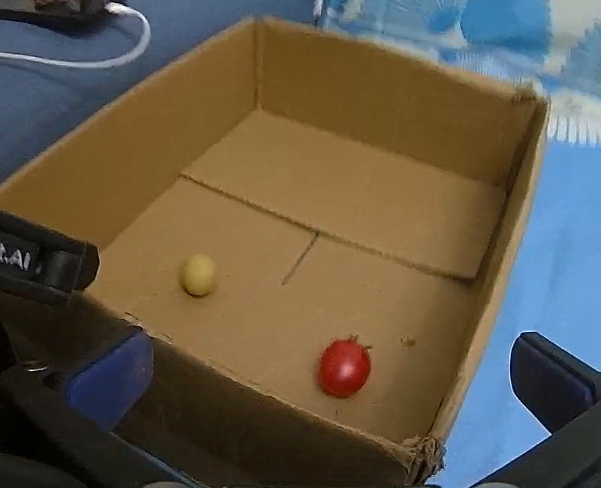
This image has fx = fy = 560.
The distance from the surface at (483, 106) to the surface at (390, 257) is 15.2 cm.
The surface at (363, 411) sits 32.6 cm from the camera.
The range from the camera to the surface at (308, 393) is 33.6 cm.
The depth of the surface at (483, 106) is 44.5 cm.
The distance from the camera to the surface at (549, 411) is 10.9 cm.
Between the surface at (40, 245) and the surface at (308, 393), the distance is 21.9 cm.
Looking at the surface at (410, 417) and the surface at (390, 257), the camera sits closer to the surface at (410, 417).
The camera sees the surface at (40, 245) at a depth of 15.4 cm.
